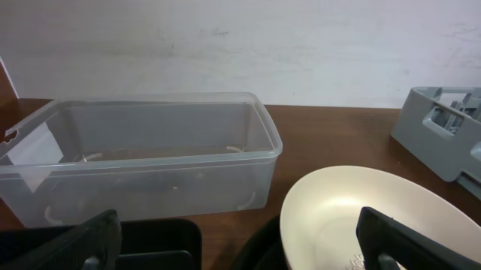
The distance from the fingertips to the rack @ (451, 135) is 434 mm.
Lining up the fingers on the flat black tray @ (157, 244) means moving them 90 mm to the left and 145 mm down.
The along-axis distance from the fingertips to the flat black tray works out to 110 mm.
